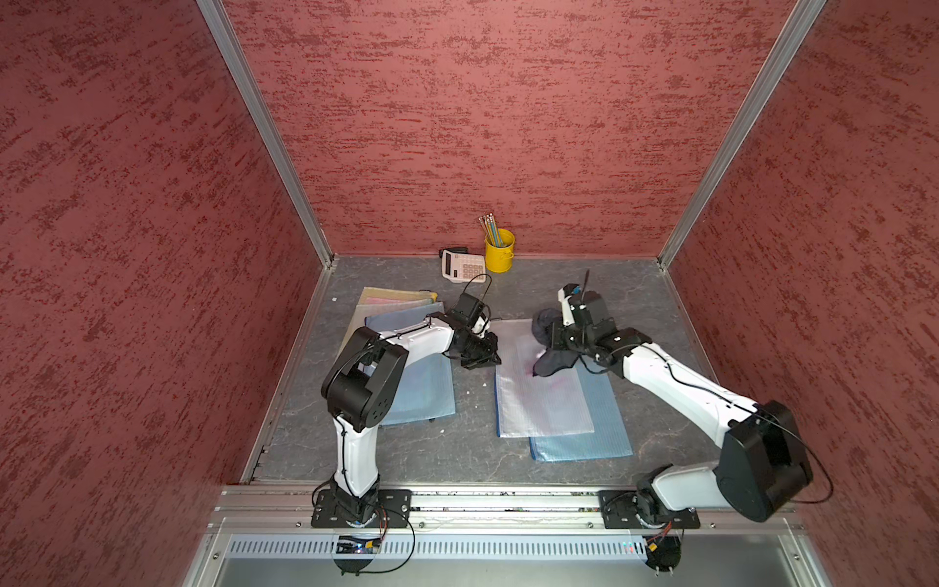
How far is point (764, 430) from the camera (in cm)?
47.4
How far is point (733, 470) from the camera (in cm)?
44.0
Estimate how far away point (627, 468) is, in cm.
81.5
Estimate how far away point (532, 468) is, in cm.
81.1
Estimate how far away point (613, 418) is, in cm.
88.3
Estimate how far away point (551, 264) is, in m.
1.217
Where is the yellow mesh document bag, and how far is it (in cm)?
(379, 294), 113.3 cm
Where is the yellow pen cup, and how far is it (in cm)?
(499, 259), 114.7 cm
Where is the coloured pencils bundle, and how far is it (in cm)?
(495, 238), 113.3 cm
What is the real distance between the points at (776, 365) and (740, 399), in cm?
47.5
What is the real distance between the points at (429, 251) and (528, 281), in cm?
36.5
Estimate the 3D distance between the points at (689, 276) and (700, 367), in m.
0.304
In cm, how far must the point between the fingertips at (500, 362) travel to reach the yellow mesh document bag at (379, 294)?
45.9
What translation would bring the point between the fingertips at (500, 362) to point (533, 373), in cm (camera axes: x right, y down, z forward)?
8.4, 1.9, -3.9
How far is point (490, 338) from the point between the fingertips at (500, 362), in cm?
10.8
